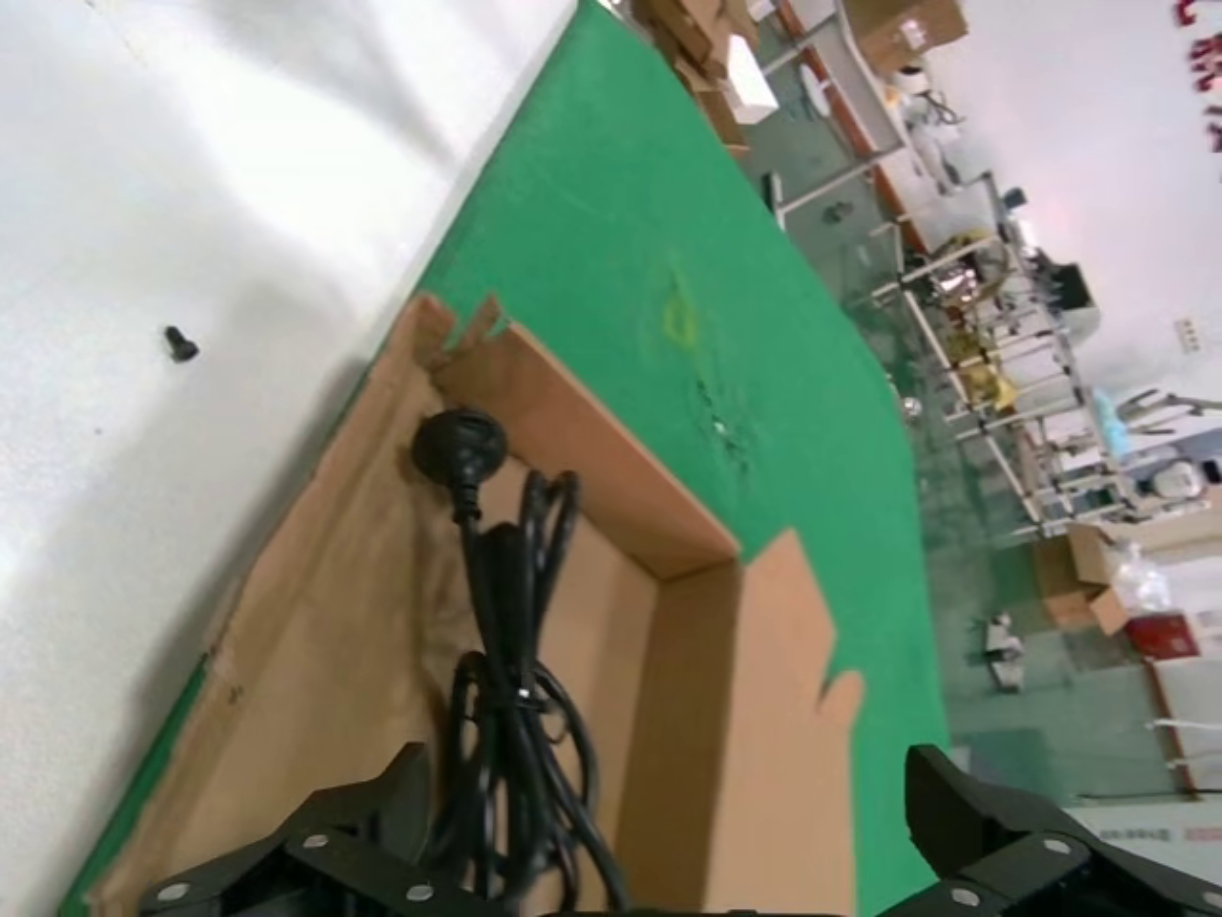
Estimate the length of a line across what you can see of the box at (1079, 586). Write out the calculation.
Physical size ~ 58.6 cm
Opposite edges: (1064, 536), (1091, 626)
Size in pixels = sqrt((1091 - 1064)**2 + (626 - 536)**2) = 94 px
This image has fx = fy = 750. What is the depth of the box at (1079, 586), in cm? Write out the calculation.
Depth = focal length * physical size / size in pixels = 750 * 58.6 / 94 = 467.6 cm
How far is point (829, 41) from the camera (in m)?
2.58
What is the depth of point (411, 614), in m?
0.29
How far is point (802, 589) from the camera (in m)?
0.45
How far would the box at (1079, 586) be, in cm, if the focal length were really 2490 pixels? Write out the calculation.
Depth = focal length * physical size / size in pixels = 2490 * 58.6 / 94 = 1552.3 cm
